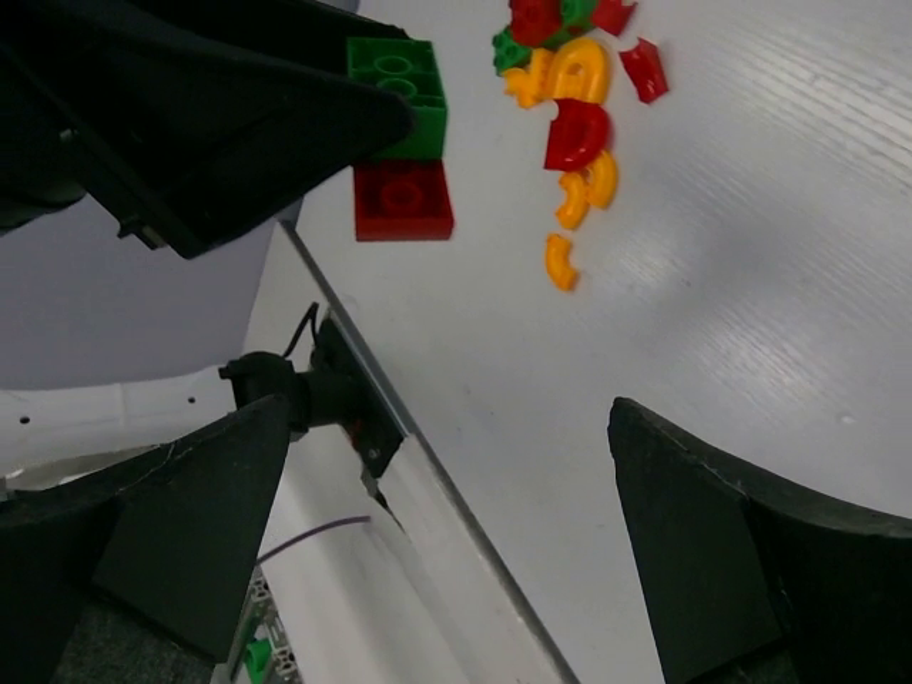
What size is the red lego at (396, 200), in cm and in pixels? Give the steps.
True size ≈ 3.1 cm
Endpoints: (355, 201), (448, 199)
Apparent size = √((448 − 355)² + (201 − 199)²) = 93 px
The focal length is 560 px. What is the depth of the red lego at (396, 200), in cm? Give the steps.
Depth = focal length × true size / apparent size = 560 × 3.1 / 93 = 18.7 cm
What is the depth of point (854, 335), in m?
0.27
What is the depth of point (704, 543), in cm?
8.8
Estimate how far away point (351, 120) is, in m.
0.17
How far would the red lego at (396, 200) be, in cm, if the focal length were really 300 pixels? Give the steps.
Depth = focal length × true size / apparent size = 300 × 3.1 / 93 = 10.0 cm
